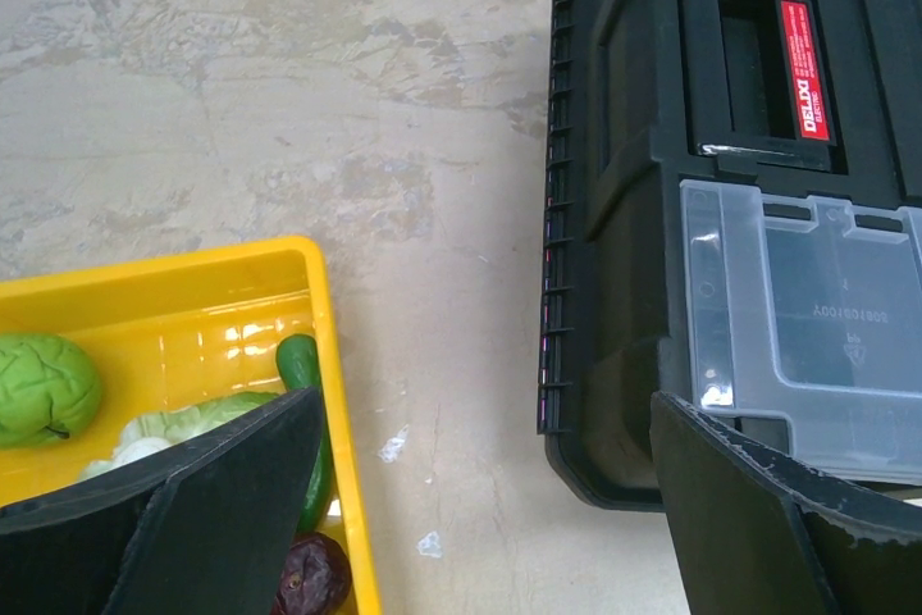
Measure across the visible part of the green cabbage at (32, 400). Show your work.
Actual size ≈ 6.7 cm
Edge pixels: (32, 333), (32, 446)
Size in the image = 446 - 333 = 113 px
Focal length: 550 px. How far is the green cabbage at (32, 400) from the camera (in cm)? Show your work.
Depth = focal length × actual size / size in the image = 550 × 6.7 / 113 = 32.6 cm
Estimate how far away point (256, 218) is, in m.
0.430
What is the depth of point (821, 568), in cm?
6.7
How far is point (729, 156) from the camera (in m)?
0.247
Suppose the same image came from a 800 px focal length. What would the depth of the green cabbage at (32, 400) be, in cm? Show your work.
Depth = focal length × actual size / size in the image = 800 × 6.7 / 113 = 47.4 cm
